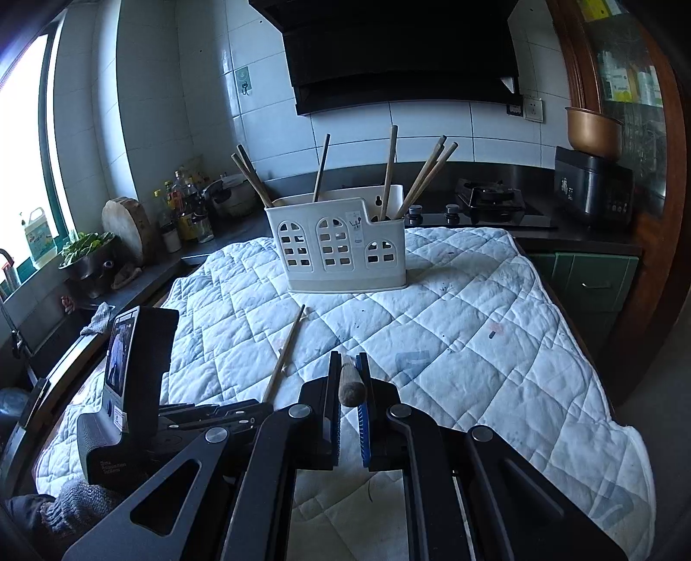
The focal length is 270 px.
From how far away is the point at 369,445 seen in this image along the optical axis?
7.0 centimetres

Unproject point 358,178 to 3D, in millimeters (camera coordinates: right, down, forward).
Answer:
(60, -480, 1028)

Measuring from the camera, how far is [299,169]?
1073mm

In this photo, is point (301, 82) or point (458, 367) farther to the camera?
point (301, 82)

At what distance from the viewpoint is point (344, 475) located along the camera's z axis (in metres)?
0.177

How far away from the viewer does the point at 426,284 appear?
38.7 cm

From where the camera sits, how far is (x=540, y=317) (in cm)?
27.6

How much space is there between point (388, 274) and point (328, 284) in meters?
0.090

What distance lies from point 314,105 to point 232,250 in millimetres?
671

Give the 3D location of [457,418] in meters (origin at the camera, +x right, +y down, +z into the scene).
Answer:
(0.101, 0.111, 0.203)

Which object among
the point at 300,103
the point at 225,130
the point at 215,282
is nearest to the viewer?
the point at 215,282

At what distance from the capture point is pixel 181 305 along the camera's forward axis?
454 millimetres

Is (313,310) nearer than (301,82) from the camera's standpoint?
Yes

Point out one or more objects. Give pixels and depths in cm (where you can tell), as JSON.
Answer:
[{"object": "stove", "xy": [488, 202], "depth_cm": 71.1}, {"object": "round wooden board", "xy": [125, 228], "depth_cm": 69.1}, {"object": "dark appliance", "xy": [592, 189]}]

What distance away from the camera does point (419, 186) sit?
291 mm

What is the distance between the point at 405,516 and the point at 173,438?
6.47 inches

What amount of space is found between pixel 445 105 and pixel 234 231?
3.114ft

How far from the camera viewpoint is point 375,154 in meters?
0.981
